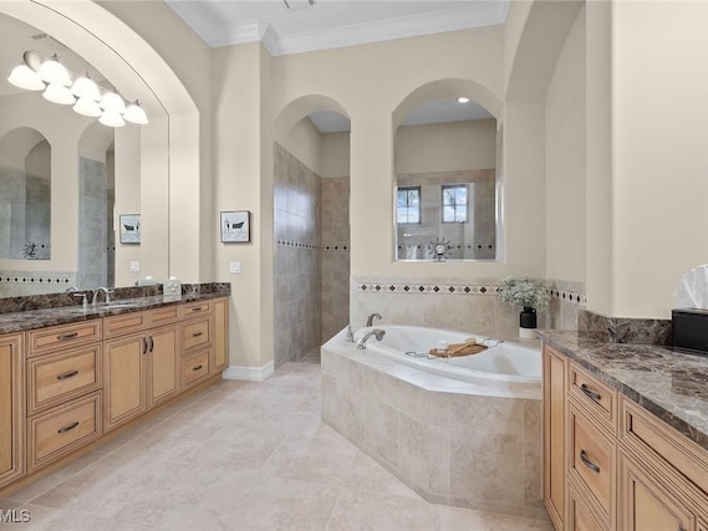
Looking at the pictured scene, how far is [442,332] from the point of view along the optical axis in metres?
2.99

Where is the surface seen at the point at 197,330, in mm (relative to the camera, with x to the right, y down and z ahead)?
(-1317, 542, 3091)

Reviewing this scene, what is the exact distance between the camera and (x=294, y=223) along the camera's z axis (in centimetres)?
437

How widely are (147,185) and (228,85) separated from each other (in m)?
1.23

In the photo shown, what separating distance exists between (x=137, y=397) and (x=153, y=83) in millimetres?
2579

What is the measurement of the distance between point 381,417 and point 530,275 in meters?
1.88

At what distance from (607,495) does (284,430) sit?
6.12 ft

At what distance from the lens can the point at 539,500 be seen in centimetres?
164

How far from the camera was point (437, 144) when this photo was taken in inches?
207

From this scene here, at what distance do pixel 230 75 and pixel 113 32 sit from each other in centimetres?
104

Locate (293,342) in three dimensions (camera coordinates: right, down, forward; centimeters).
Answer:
(-71, 89, 429)

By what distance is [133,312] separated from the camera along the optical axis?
7.94ft

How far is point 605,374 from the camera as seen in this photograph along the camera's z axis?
1051 mm

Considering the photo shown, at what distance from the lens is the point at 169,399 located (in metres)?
2.76

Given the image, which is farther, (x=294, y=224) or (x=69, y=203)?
(x=294, y=224)

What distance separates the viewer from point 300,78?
3.64 meters

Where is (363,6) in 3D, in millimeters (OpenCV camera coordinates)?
(79, -2182, 3159)

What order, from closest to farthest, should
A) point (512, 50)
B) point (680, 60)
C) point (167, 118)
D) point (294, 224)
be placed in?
point (680, 60), point (512, 50), point (167, 118), point (294, 224)

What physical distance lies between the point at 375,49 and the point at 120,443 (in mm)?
3709

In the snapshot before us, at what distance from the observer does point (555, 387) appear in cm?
147

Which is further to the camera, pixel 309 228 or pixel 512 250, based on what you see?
pixel 309 228

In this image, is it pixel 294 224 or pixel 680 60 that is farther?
pixel 294 224

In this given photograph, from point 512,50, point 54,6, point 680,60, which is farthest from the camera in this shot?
point 512,50
